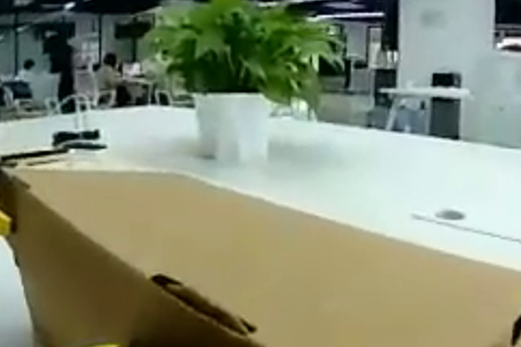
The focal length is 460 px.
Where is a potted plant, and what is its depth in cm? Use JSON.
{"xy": [244, 52], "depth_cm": 77.4}
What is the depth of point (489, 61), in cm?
117.6
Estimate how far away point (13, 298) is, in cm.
31.3
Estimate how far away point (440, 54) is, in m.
5.148
